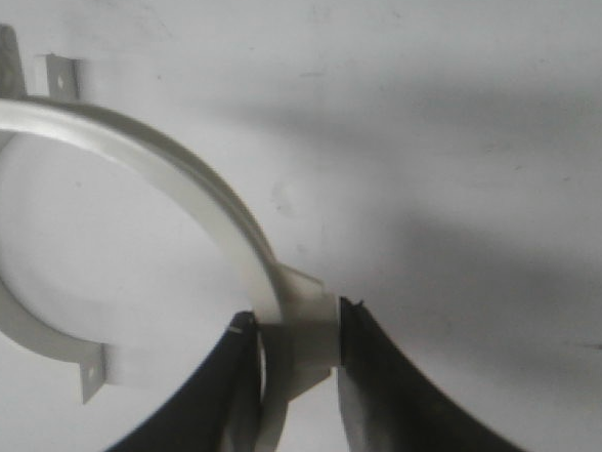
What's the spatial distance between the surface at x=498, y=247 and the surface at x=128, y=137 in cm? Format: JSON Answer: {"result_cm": 16.2}
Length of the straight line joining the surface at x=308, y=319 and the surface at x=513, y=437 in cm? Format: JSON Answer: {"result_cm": 16.2}
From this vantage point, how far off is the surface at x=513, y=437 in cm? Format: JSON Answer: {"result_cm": 22.6}
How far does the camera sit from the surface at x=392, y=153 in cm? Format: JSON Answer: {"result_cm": 20.9}
